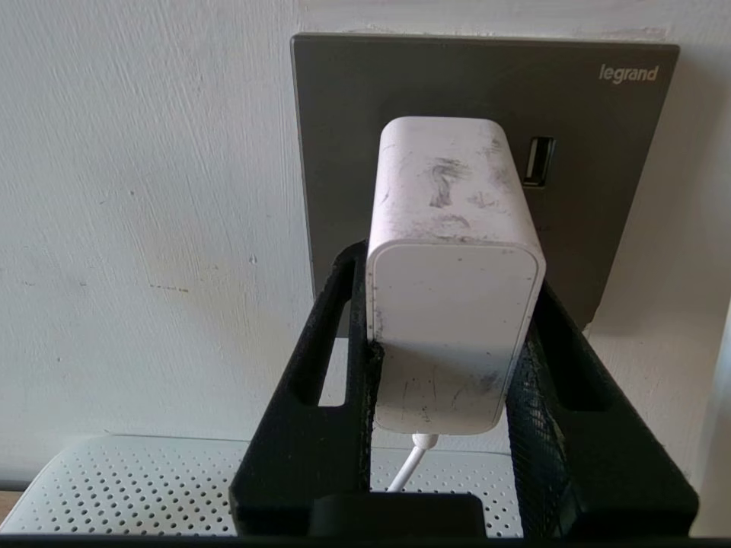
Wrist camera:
how far between point (17,129) and the dark grey wall socket at (602,153)
(Unit: metres) Roughly is fine.
Answer:
0.17 metres
Looking at this photo, what's the depth of the white router at (153,488)? (Unit: metres) Roughly is fine.
Answer:
0.20 metres
How much distance separates the camera from the dark grey wall socket at (602,153)? (Unit: metres) Roughly is fine.
Answer:
0.13 metres
Depth estimate for point (294,208), please. (Unit: metres) Roughly is fine.
Answer:
0.15 metres
